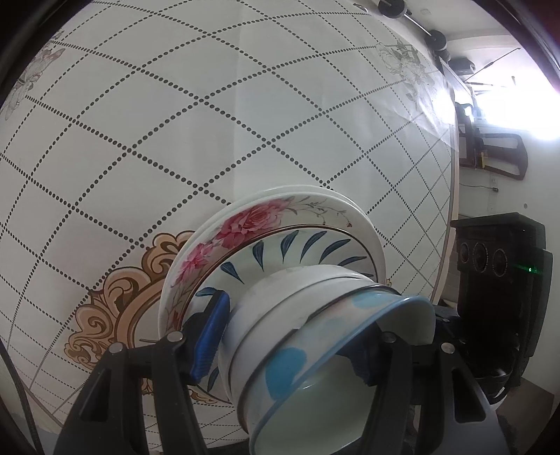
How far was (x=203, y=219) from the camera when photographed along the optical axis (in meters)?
0.146

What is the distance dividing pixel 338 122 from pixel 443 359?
0.192 meters

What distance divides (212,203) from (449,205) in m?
0.404

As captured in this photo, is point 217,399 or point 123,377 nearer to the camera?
point 123,377

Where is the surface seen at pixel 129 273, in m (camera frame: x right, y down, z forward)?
(-0.112, 0.026, 0.129)

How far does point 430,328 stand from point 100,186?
240 mm

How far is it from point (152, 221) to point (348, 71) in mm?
226

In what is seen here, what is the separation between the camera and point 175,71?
0.106 metres

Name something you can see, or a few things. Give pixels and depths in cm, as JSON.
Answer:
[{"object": "worktop", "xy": [175, 123], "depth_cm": 11.9}]

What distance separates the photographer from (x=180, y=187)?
0.133 metres

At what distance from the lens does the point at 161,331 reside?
11.0 cm

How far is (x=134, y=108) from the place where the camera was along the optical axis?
0.336 ft

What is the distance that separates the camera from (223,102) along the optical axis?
128 mm

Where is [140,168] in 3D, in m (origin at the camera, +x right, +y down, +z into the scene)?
(-0.095, -0.047, 0.117)

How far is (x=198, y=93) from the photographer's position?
119mm

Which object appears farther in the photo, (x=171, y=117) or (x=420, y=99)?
(x=420, y=99)

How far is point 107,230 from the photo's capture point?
11.5cm

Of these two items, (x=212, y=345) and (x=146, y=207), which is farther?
(x=146, y=207)
